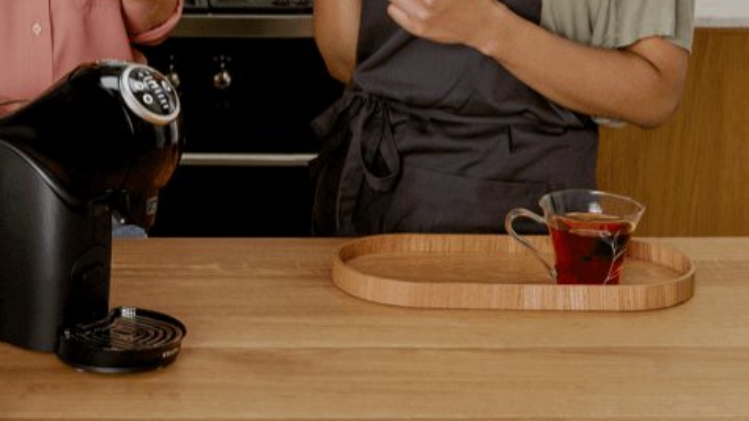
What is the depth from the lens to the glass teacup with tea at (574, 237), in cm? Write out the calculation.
Edge pixels: (504, 220), (641, 220)
Physical span parallel to the image plane ≈ 14.0 cm
Span in the image = 641 - 504 = 137 px
Focal length ≈ 1600 px
Depth = focal length * physical span / span in the image = 1600 * 14.0 / 137 = 163.5 cm
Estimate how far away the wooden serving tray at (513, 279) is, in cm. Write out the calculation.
Edge pixels: (331, 273), (695, 273)
Physical span parallel to the image plane ≈ 38.8 cm
Span in the image = 695 - 331 = 364 px
Depth = focal length * physical span / span in the image = 1600 * 38.8 / 364 = 170.5 cm
